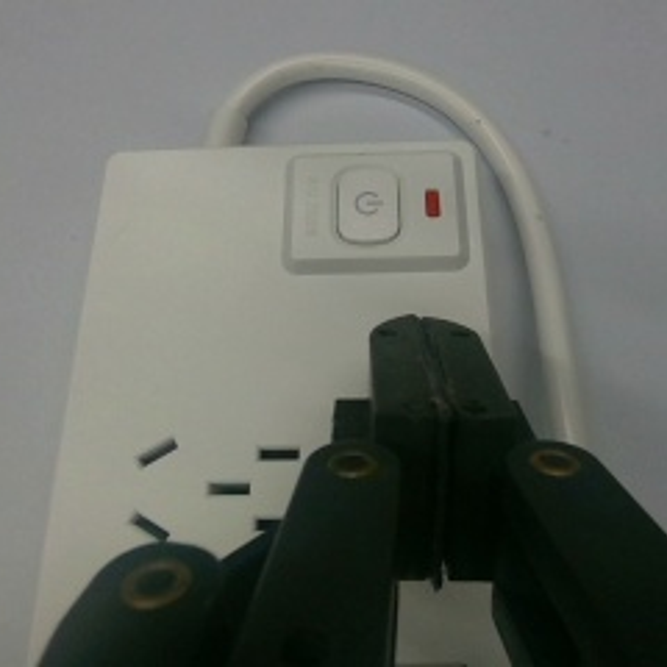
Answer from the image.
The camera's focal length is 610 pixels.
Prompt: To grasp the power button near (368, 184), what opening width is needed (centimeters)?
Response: It measures about 1.3 centimeters.

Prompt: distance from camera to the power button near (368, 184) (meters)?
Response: Somewhere near 0.131 meters.

